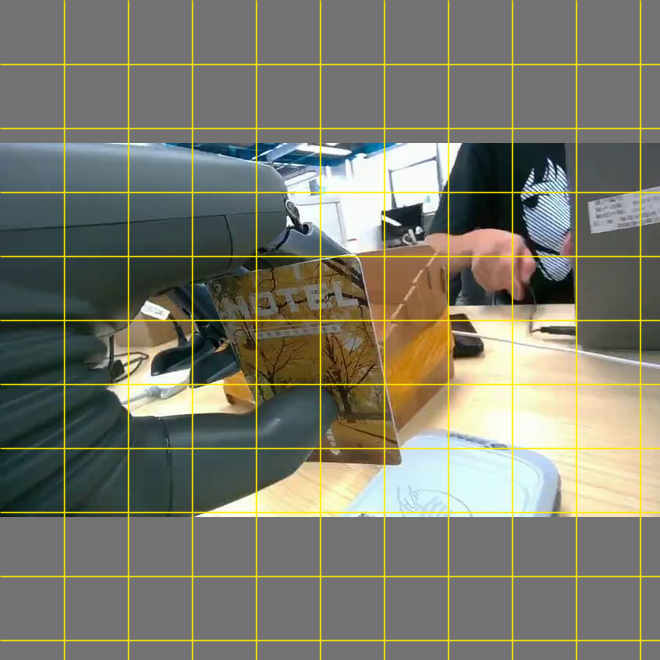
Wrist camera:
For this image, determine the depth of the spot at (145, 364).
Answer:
618 millimetres
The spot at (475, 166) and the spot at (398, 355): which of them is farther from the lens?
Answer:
The spot at (475, 166)
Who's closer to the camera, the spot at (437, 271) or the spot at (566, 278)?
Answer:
The spot at (437, 271)
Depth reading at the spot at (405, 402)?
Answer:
276 millimetres
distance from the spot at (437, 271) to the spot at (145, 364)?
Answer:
559 millimetres
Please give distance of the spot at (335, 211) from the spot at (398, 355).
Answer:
503 millimetres
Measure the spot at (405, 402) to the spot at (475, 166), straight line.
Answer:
531 millimetres
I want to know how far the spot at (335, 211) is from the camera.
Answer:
687 millimetres
